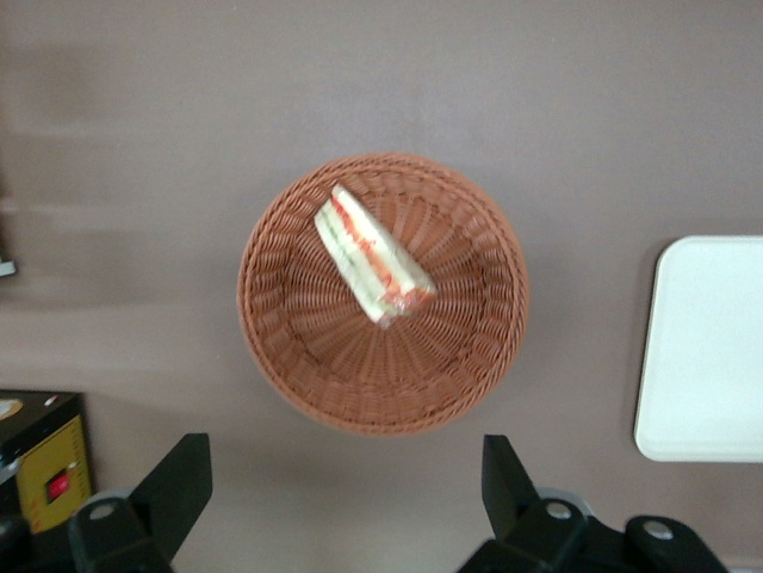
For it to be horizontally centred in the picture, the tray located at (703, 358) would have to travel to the left.
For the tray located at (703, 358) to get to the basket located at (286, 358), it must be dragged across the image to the left.
